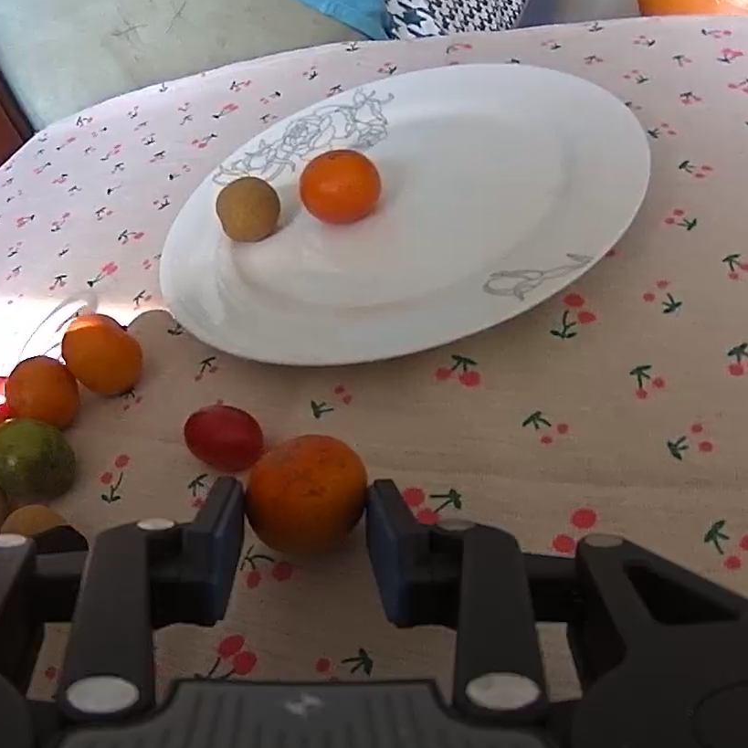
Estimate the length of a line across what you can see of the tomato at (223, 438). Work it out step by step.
Real span ≈ 2.5 cm
Opposite edges: (184, 438), (263, 438)
Span in pixels = 263 − 184 = 79 px
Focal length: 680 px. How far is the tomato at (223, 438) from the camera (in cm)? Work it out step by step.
Depth = focal length × real span / span in pixels = 680 × 2.5 / 79 = 21.5 cm
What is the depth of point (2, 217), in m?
0.44
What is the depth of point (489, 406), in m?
0.19
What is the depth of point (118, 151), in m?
0.45
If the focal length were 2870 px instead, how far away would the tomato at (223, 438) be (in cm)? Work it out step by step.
Depth = focal length × real span / span in pixels = 2870 × 2.5 / 79 = 90.8 cm
